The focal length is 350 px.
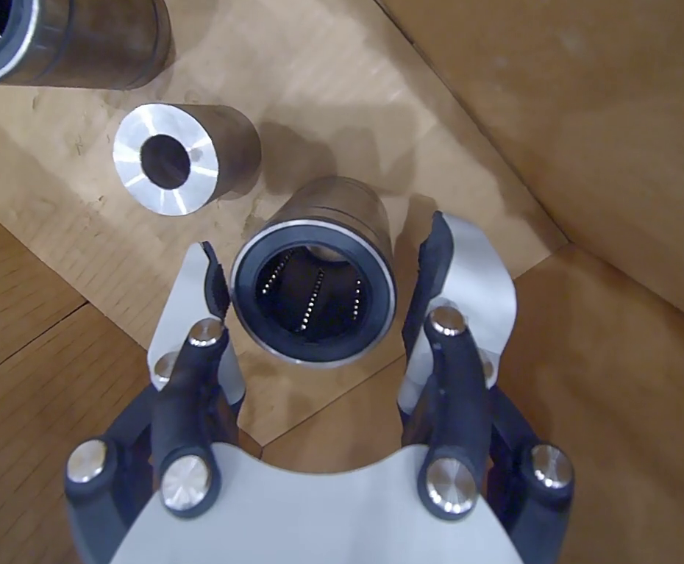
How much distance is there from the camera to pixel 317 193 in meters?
0.120

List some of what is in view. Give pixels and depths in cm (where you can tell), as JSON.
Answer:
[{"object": "box", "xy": [613, 87], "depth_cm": 5.2}, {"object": "smaller cylinder", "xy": [184, 160]}]

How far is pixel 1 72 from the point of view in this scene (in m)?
0.082

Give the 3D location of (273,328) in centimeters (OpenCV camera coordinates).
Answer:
(-2.1, 1.4, 10.6)

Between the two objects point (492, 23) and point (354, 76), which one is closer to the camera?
point (492, 23)

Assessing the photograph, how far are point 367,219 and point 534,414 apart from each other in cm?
8.5

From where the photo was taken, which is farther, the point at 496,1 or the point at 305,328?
the point at 305,328

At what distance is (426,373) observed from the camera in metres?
0.086

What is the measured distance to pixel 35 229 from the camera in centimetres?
18.0

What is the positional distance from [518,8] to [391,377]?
168 millimetres

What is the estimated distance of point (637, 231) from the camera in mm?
88

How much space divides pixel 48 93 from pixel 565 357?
0.248 meters

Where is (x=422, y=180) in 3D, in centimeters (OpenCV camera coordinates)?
(3.5, -4.5, 15.3)

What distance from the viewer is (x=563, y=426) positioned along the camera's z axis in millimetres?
110

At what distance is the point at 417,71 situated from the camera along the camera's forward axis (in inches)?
5.27

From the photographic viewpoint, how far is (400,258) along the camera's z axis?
170 mm

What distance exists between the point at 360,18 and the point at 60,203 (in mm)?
174

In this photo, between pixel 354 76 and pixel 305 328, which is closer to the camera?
pixel 305 328
